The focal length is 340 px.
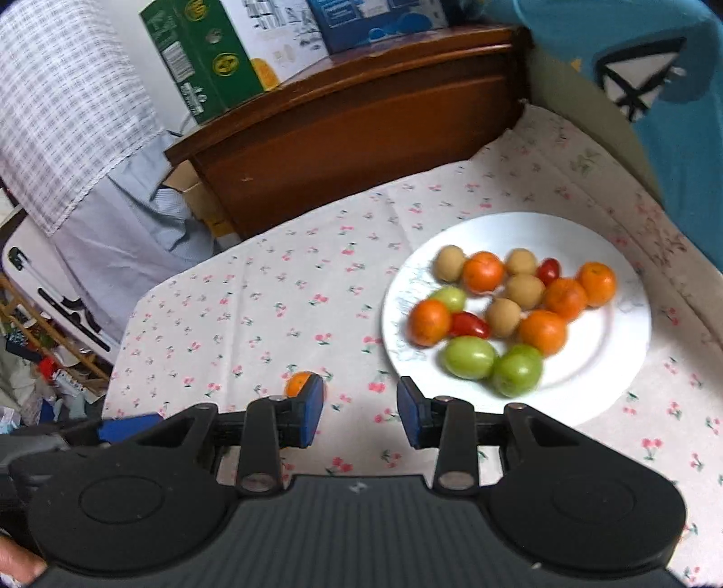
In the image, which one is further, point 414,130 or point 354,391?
point 414,130

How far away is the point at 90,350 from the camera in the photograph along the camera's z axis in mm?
728

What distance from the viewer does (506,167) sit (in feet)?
1.10

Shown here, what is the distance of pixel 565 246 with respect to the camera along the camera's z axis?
0.24m

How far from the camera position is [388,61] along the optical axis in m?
0.29

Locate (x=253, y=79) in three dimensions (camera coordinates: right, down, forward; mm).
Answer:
(-119, -258, 312)

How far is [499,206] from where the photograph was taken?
1.026ft

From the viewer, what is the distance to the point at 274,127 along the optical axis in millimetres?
371

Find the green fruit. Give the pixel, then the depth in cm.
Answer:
(467, 358), 19.4 cm

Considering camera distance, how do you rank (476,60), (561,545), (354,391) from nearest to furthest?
(561,545)
(354,391)
(476,60)

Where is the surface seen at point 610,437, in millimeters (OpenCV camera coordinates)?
(150, 79, 147)

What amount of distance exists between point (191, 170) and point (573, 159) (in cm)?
70.6

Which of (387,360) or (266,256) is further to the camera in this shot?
(266,256)

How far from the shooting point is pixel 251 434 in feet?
0.24

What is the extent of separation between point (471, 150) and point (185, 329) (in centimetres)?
41.3

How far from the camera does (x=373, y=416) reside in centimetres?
22.0

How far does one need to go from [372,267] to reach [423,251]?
5.3cm

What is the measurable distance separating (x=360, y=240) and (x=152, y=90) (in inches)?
29.37
